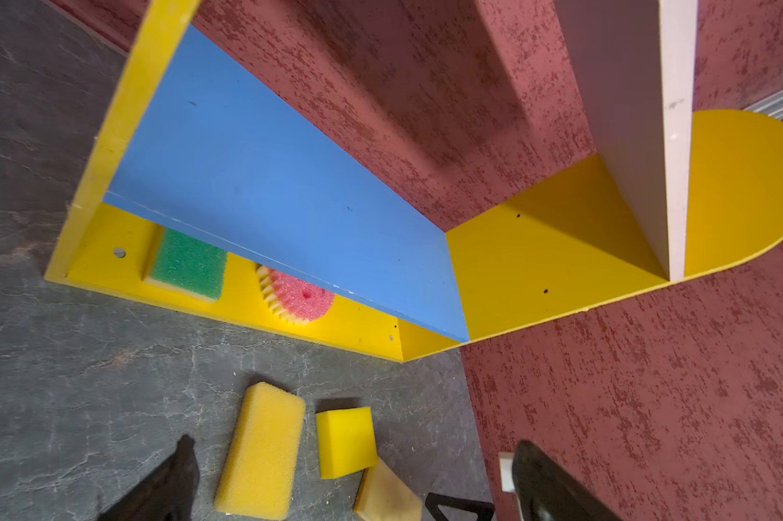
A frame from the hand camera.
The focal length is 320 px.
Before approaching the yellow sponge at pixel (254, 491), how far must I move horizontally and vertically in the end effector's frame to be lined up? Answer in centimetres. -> left by 9.5 centimetres, then down by 21.8 centimetres
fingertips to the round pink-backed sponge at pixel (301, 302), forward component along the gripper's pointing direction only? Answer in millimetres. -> 288 millimetres
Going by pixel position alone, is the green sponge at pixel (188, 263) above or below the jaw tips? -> above
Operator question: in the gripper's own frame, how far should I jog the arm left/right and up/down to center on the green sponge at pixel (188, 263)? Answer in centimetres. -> left by 17.0 centimetres, then down by 4.5 centimetres
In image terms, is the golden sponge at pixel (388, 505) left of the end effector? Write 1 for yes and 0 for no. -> 0
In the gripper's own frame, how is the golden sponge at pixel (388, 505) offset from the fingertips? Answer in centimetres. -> right by 4.8 centimetres, then down by 35.9 centimetres, then forward by 19.3 centimetres
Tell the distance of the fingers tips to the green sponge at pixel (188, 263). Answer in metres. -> 0.299 metres
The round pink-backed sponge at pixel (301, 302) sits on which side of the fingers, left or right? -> left
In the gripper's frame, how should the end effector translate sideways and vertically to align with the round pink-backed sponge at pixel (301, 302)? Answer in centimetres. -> left by 6.5 centimetres, then down by 11.6 centimetres
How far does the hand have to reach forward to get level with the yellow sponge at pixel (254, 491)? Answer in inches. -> 5.0 inches
